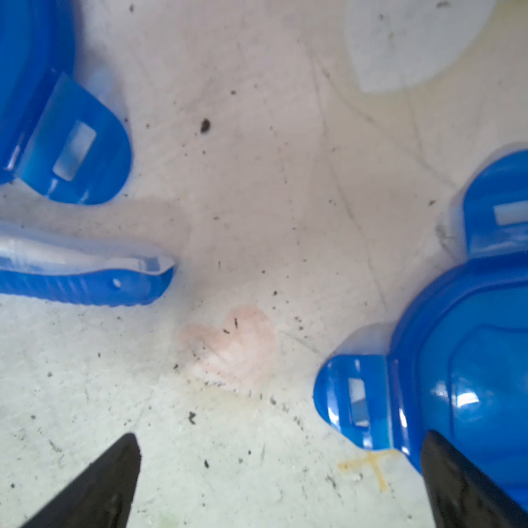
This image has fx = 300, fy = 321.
1. In which direction and by how much should the end effector translate sideways to align with the loose toothbrush?
Best guess: 85 millimetres left.
2. The loose toothbrush — depth?
It's roughly 96 millimetres from the lens.
